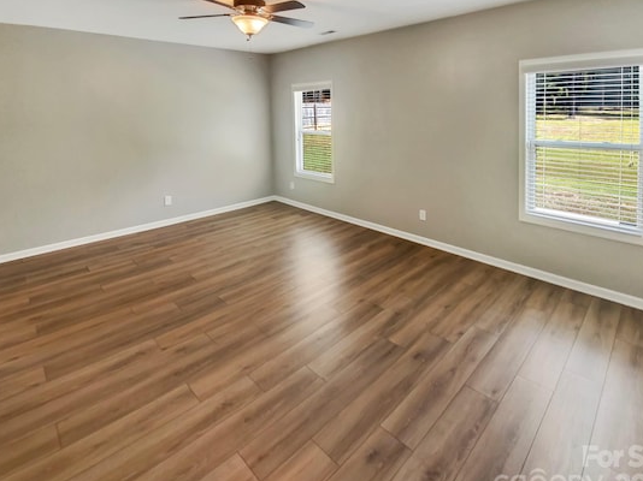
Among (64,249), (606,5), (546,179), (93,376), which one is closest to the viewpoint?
(93,376)

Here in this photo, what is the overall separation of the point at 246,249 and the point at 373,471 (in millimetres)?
3270

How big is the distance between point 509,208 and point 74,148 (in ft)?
17.0

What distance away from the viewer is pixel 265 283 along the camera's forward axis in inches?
147

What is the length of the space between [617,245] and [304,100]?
478 centimetres

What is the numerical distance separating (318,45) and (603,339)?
505 cm

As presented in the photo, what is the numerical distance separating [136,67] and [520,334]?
545 centimetres

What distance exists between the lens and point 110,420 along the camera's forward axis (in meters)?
2.08

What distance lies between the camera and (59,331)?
2.96 m

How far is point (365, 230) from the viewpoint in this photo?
5.33 meters

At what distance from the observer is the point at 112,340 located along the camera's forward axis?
9.24 feet

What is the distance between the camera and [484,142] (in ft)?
12.9

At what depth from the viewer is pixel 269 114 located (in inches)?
263

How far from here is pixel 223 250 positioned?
463cm

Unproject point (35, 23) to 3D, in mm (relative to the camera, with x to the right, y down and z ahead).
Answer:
(-3113, -2371, 4007)

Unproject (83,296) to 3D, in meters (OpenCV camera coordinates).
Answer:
(-2.22, 0.52, 3.54)

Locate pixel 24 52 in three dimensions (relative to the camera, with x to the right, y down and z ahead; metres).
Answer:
(-3.33, -2.12, 4.14)

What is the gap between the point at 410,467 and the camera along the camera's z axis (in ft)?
5.86

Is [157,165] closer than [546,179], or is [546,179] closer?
[546,179]

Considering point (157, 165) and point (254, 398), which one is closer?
point (254, 398)

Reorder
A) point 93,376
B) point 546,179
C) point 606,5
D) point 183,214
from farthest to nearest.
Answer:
1. point 183,214
2. point 546,179
3. point 606,5
4. point 93,376

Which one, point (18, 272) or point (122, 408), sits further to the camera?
point (18, 272)

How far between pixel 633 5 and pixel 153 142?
5449 millimetres
